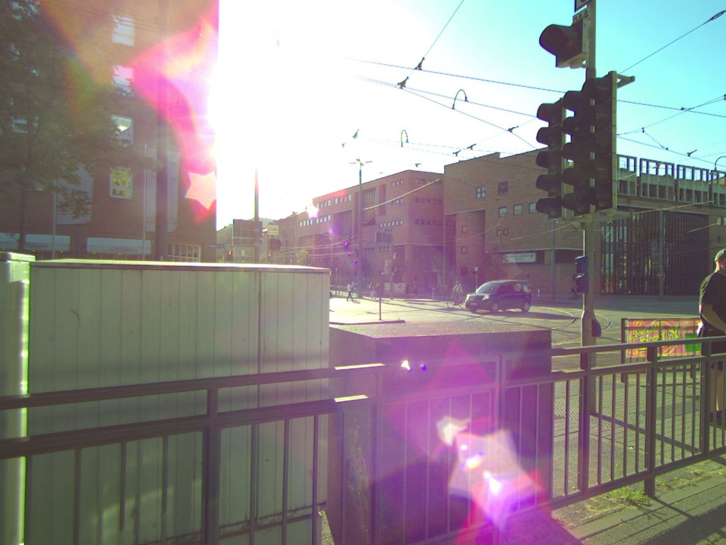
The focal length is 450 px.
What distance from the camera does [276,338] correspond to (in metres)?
12.0

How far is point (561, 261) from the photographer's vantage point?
62199 mm

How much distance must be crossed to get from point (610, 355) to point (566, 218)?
593 centimetres

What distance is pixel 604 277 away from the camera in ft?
212

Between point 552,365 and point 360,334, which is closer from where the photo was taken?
point 552,365

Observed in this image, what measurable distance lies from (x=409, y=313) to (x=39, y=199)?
19.9 metres

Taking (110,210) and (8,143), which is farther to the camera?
(110,210)

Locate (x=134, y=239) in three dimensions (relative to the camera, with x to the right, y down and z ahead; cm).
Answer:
(-1280, -175, 2542)

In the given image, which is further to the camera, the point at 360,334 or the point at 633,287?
the point at 633,287

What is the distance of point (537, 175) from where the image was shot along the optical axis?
5213 millimetres

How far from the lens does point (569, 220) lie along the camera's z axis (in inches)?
206

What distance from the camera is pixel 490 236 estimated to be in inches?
2751

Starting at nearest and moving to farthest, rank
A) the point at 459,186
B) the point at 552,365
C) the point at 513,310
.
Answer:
the point at 552,365, the point at 513,310, the point at 459,186

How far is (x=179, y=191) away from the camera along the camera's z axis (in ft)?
87.9

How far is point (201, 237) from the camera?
27374 millimetres

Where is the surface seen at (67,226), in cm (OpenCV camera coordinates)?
(-1568, -231, 2404)

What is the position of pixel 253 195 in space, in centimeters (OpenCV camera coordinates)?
(-784, -532, 3249)

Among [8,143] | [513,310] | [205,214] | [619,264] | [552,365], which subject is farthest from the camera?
[619,264]

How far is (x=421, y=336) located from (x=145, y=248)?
63.1 feet

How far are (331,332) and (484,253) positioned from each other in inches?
2082

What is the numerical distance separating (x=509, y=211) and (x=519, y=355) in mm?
61394

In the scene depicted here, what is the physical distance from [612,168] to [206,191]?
26.2 metres

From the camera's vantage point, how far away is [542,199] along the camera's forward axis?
5211 millimetres
